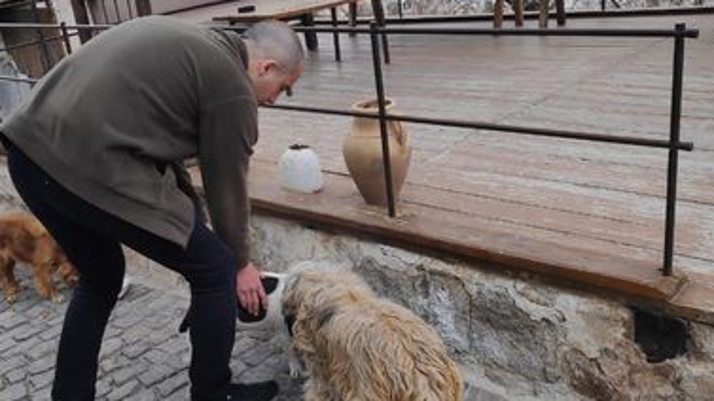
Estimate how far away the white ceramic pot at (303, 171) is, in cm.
352.7
